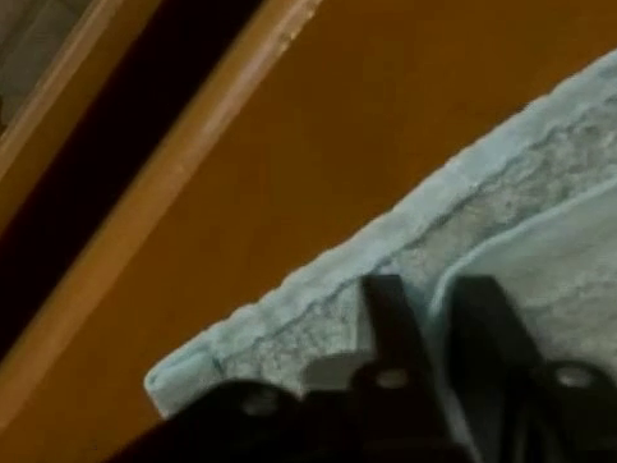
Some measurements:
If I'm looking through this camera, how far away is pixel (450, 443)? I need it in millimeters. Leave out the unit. 107
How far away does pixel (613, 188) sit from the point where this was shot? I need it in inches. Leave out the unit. 6.9
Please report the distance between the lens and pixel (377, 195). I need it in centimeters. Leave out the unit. 18.1
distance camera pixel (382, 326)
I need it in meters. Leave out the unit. 0.149
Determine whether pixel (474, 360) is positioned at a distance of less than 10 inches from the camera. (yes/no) Yes.
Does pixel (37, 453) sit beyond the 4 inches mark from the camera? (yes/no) Yes.
